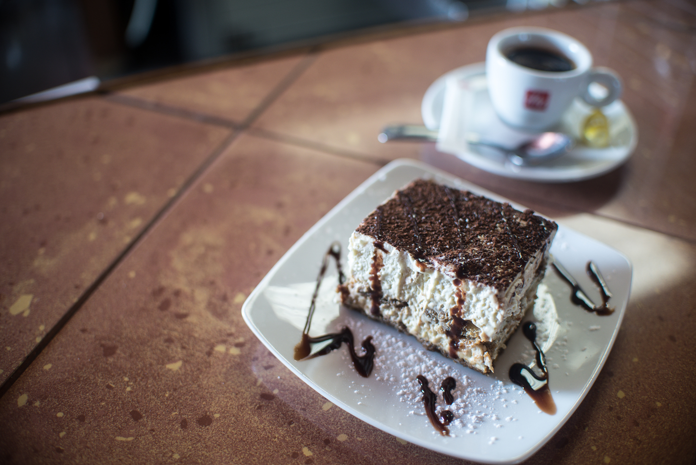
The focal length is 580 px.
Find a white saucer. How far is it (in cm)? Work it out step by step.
Pixel: (569, 125)
Edges: (421, 109), (628, 156)
Span in the image = √((628 − 421)² + (156 − 109)²) = 212 px
Real span ≈ 14.1 cm
Distance = focal length × real span ÷ span in the image = 580 × 14.1 ÷ 212 = 38.6 cm
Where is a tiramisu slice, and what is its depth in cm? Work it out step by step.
Pixel: (449, 269)
Edges: (349, 254), (539, 282)
Span in the image = √((539 − 349)² + (282 − 254)²) = 192 px
Real span ≈ 9.4 cm
Distance = focal length × real span ÷ span in the image = 580 × 9.4 ÷ 192 = 28.4 cm
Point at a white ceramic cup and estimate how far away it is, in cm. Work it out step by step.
Pixel: (539, 85)
Edges: (486, 73), (621, 85)
Span in the image = √((621 − 486)² + (85 − 73)²) = 136 px
Real span ≈ 9.0 cm
Distance = focal length × real span ÷ span in the image = 580 × 9.0 ÷ 136 = 38.4 cm
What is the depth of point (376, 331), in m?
0.294
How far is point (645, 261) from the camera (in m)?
0.334
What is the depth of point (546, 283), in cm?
30.7
